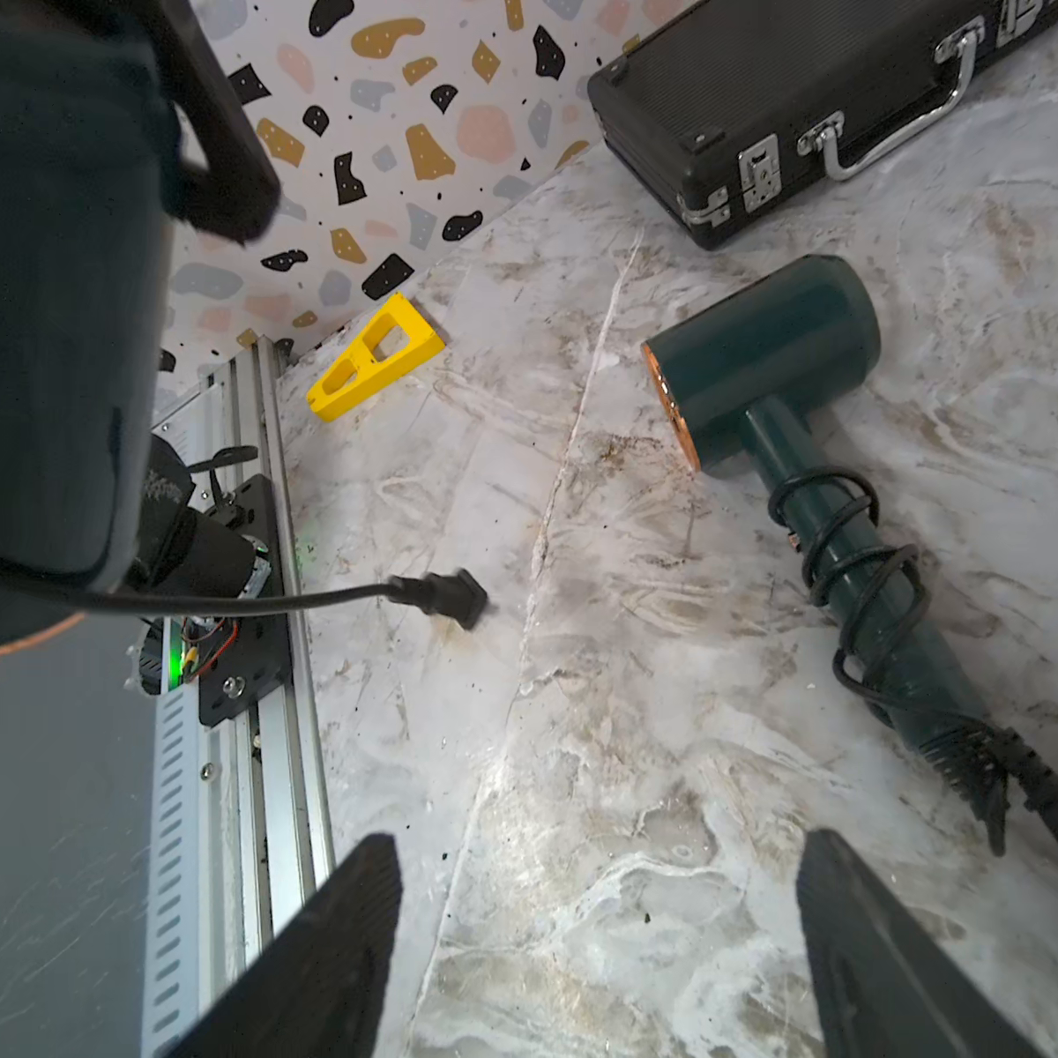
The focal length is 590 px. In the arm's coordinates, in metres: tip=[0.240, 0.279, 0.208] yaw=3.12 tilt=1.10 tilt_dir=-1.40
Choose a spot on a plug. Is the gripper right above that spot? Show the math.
Plug: pixel (450, 597)
Where the gripper would land: (765, 923)
Gap right in the image ≈ -0.162 m
Gap up in the image ≈ 0.159 m
Image right, in the arm's axes = (cos(yaw), sin(yaw)) = (cos(3.12), sin(3.12)) = (-1.000, 0.022)
Image up, in the arm's axes = (-sin(yaw), cos(yaw)) = (-0.022, -1.000)
Move = gap right × image right + gap up × image up = -0.162 × (-1.000, 0.022) + 0.159 × (-0.022, -1.000) = (0.159, -0.163) m
Target = tip + move = (0.240, 0.279) + (0.159, -0.163) = (0.399, 0.116) m
Length of the move = √(0.159² + (-0.163)²) = 0.228 m
Lined up (within 0.02 m)? 0.228 ≥ 0.02, so no
